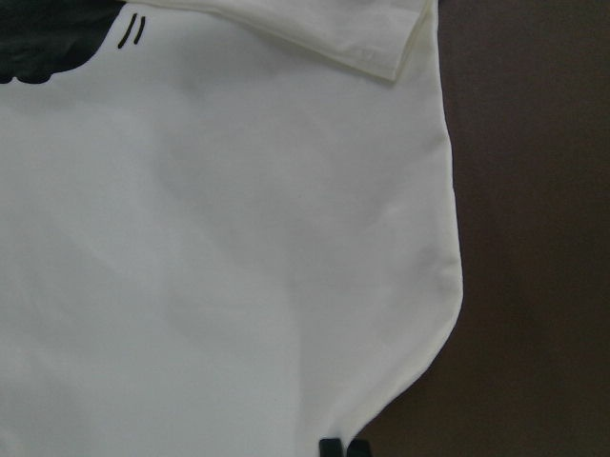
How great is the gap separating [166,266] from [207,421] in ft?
0.28

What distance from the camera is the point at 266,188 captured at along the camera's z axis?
23.3 cm

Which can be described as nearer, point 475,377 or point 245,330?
point 475,377

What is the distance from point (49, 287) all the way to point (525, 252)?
0.849 ft

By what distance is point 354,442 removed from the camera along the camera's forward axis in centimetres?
19.6

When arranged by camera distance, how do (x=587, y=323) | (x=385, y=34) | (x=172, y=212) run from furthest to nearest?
(x=172, y=212), (x=385, y=34), (x=587, y=323)

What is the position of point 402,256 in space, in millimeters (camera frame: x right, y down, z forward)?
(47, 15, 216)

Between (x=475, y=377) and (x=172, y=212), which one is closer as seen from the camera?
(x=475, y=377)

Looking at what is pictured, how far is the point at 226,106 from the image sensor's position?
24.1 centimetres

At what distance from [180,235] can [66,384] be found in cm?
10.9

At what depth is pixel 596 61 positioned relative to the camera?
0.20m

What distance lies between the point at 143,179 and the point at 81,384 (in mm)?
121

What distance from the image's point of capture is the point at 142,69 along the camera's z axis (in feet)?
0.82

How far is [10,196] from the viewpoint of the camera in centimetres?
26.5

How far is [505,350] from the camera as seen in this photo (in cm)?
20.6

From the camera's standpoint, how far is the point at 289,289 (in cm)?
22.8

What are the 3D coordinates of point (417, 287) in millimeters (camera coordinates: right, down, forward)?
(54, 29, 213)

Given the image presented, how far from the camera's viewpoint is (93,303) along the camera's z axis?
0.25 metres

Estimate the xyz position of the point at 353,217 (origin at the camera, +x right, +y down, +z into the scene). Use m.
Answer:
(0.024, -0.005, 0.223)

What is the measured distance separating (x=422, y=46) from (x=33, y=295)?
0.26 m

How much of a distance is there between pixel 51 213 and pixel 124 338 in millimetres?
86

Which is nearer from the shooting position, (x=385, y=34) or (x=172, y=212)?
(x=385, y=34)

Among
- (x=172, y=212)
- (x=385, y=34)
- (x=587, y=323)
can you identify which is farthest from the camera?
(x=172, y=212)
